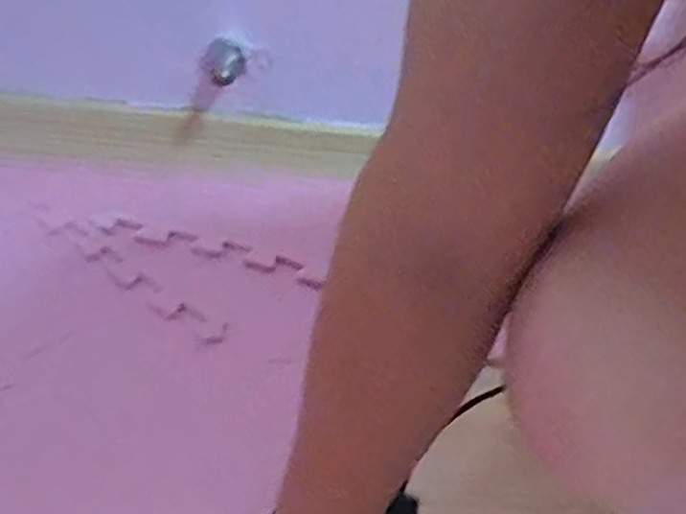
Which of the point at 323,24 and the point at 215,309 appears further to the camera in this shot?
the point at 323,24

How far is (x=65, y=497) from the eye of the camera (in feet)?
1.859

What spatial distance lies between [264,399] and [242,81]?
340 millimetres

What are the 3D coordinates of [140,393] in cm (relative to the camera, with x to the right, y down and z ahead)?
(-17.0, 11.5, 58.6)

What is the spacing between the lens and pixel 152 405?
58.9 cm

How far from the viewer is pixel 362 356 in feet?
1.142

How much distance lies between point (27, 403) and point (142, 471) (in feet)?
0.364

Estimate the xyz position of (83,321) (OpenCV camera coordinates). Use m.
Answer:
(-0.224, 0.056, 0.603)

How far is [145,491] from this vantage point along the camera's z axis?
23.38 inches

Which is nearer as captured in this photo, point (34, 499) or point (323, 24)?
point (34, 499)

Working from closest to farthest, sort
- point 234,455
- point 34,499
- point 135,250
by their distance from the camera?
point 34,499 < point 234,455 < point 135,250

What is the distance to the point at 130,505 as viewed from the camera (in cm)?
58.9

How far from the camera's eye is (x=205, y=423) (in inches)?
23.89

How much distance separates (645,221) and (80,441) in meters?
0.475

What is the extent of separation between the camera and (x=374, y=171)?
312 millimetres

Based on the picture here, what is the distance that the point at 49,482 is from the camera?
1.836ft

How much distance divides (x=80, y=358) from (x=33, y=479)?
10.1 cm

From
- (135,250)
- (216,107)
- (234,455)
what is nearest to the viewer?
(234,455)

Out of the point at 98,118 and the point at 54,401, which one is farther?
the point at 98,118

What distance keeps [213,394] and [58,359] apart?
0.427 ft

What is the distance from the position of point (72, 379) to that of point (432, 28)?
43.0 cm

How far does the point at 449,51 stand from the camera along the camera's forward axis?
0.287m

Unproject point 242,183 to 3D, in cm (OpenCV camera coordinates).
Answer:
(-11.5, -8.4, 80.0)
